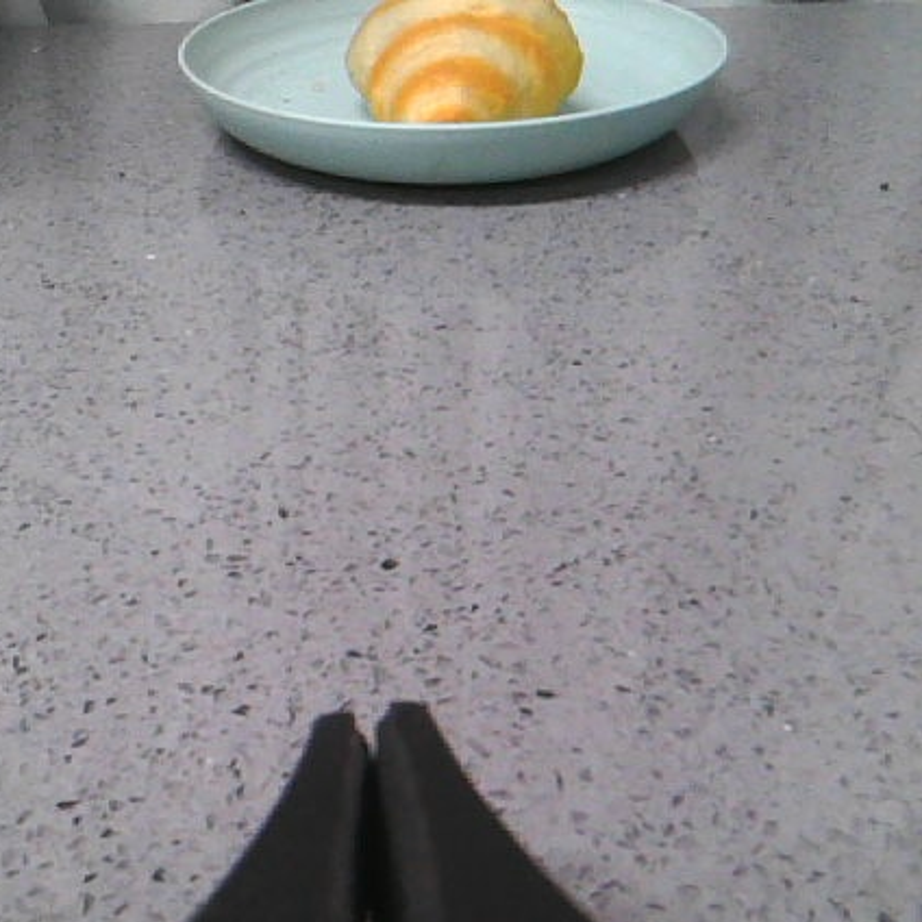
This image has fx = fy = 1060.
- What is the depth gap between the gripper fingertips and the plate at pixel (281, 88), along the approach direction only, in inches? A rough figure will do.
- 15 inches in the pointing direction.
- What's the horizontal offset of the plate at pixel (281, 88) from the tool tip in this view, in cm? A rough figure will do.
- For the plate at pixel (281, 88): 3 centimeters to the left.
